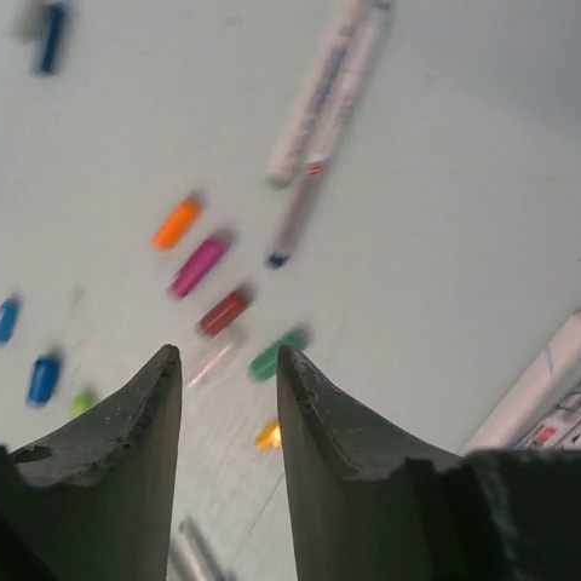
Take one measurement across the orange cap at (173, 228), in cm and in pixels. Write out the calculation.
Physical size ≈ 3.5 cm
Endpoints: (157, 248), (196, 200)
Apparent size = √((196 - 157)² + (248 - 200)²) = 62 px
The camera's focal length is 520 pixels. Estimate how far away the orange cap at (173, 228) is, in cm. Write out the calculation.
Distance = focal length × physical size / apparent size = 520 × 3.5 / 62 = 29.4 cm
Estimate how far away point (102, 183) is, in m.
0.317
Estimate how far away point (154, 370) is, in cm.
12.2
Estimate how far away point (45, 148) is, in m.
0.332
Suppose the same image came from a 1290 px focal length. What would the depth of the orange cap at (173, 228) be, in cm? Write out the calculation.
Distance = focal length × physical size / apparent size = 1290 × 3.5 / 62 = 72.8 cm
